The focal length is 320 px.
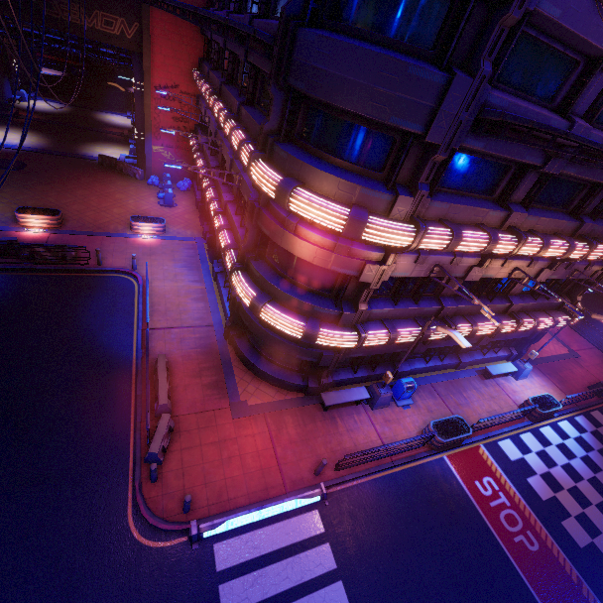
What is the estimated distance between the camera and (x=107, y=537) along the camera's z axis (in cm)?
969

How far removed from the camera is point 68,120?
34.6 meters

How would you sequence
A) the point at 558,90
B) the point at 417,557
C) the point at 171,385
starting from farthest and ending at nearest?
the point at 171,385 → the point at 417,557 → the point at 558,90

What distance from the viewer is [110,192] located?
2501 cm

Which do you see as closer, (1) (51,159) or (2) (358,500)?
(2) (358,500)

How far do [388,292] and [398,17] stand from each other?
8.98 metres

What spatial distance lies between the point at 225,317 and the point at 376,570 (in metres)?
12.6

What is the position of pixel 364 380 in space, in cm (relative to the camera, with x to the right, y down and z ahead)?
(332, 415, 1686)

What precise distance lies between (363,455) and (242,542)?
5293 mm

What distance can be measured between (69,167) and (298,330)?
27289mm

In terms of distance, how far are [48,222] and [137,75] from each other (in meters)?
14.7

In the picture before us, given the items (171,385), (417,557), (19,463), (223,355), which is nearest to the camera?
(19,463)

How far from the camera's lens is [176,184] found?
29.4m

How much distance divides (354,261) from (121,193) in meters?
23.1

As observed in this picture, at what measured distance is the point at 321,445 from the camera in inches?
537

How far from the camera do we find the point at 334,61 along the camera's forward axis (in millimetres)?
7999

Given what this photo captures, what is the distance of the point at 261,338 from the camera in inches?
555

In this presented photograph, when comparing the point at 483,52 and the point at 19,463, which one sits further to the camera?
the point at 19,463

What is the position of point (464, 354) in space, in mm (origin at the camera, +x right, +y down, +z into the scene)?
(10118, 3278, 19892)

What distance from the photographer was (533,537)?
13371mm

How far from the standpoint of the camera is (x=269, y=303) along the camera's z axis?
12449mm

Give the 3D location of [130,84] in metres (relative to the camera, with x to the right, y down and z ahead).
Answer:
(-31.22, -39.55, 56.84)
